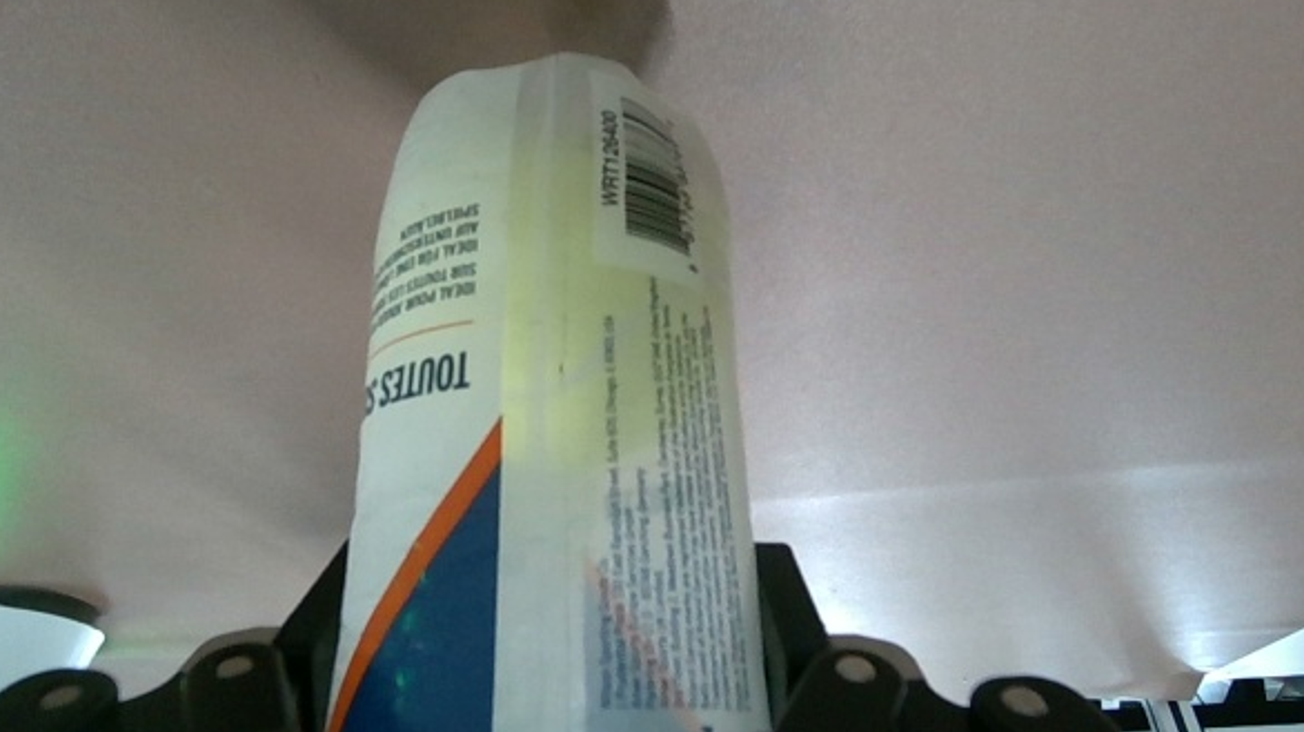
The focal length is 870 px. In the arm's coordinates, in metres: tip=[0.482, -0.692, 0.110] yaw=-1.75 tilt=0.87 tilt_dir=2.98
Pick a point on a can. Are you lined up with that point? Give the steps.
Can: at (548, 432)
Spot straight below the gripper: (565, 152)
Error right in the image ≈ 0.002 m
Error up in the image ≈ 0.062 m (measured parallel to the ground, though from here the point appears below the landing spot)
Image right, in the arm's axes = (cos(yaw), sin(yaw)) = (cos(-1.75), sin(-1.75)) = (-0.178, -0.984)
Image up, in the arm's axes = (-sin(yaw), cos(yaw)) = (0.984, -0.178)
Move = error right · image right + error up · image up = 0.002 · (-0.178, -0.984) + 0.062 · (0.984, -0.178) = (0.061, -0.013) m
Goal = tip + move = (0.482, -0.692) + (0.061, -0.013) = (0.543, -0.705) m
Length of the move = √(0.061² + (-0.013)²) = 0.062 m
Lined up (within 0.02 m)? 0.062 ≥ 0.02, so no
